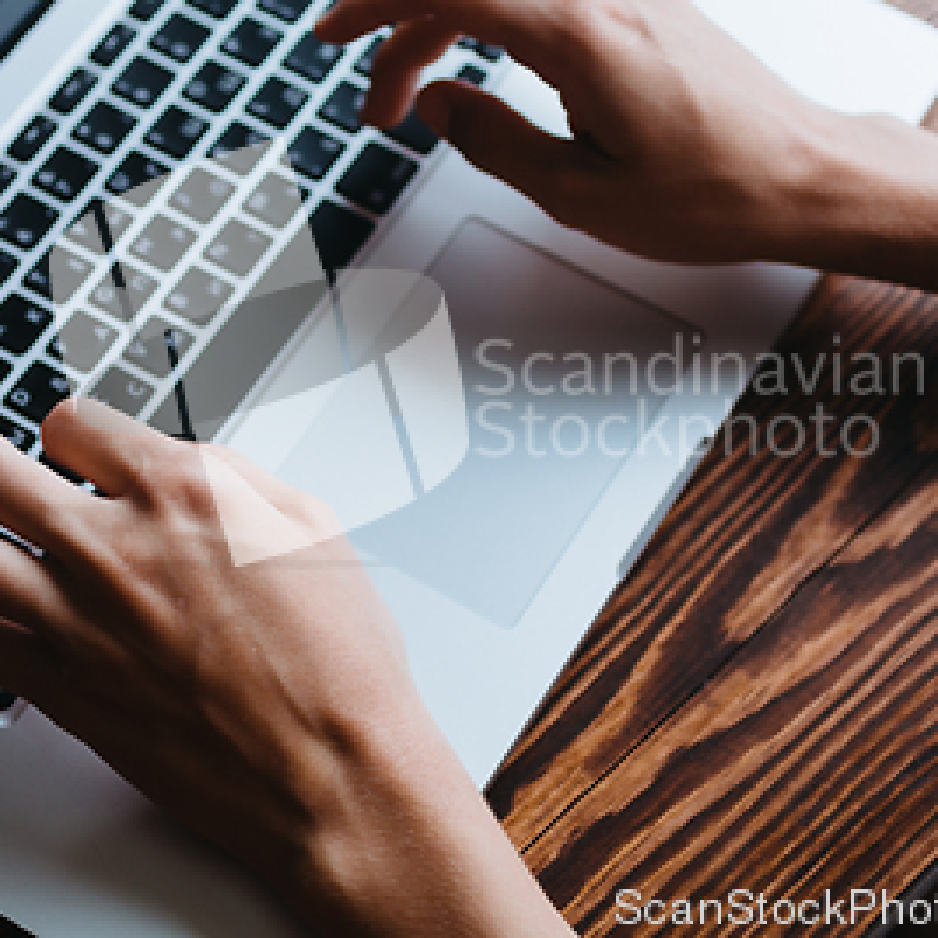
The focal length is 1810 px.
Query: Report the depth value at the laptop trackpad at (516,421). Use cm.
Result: around 49.7 cm
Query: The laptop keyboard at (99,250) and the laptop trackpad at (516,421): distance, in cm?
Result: around 12.4 cm
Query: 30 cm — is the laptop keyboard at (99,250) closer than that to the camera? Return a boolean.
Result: false
